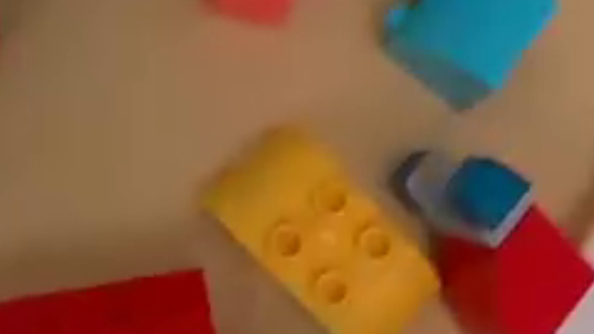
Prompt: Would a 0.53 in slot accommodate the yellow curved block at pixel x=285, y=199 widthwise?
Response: No.

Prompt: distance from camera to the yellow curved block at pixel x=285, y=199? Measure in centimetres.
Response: Close to 25.0 cm.

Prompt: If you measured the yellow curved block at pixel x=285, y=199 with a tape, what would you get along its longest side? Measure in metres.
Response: 0.060 m, roughly.

